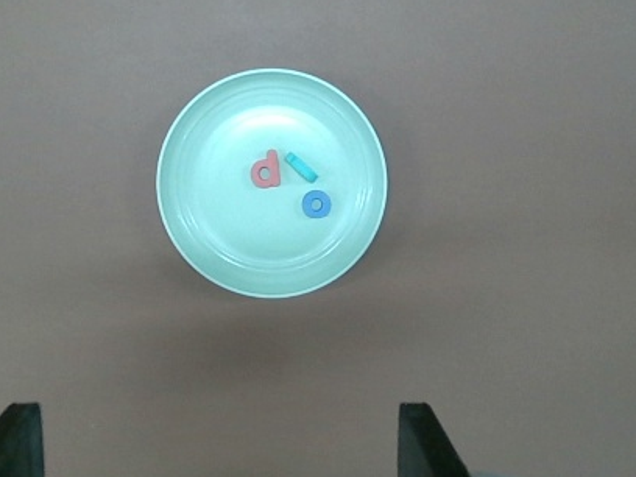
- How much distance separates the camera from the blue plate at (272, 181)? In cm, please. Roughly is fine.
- About 54 cm.
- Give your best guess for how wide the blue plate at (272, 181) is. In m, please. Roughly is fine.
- About 0.20 m.
